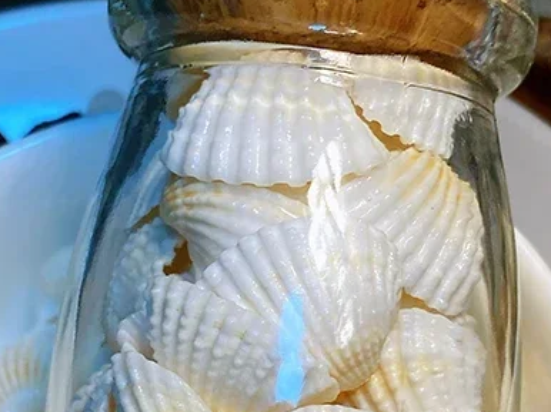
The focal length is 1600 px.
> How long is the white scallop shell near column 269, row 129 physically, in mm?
25 mm.
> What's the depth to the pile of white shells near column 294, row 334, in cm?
18.9 cm or so.
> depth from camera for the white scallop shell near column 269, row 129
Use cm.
Its depth is about 19.8 cm.
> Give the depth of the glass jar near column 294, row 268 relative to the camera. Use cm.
About 19.1 cm from the camera.
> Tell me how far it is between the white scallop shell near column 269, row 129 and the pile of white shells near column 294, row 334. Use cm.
Roughly 2.7 cm.
